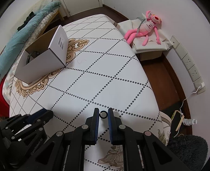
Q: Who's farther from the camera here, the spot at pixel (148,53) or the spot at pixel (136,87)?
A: the spot at pixel (148,53)
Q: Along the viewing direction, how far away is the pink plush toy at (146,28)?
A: 49cm
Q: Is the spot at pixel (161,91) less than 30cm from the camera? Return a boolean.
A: false
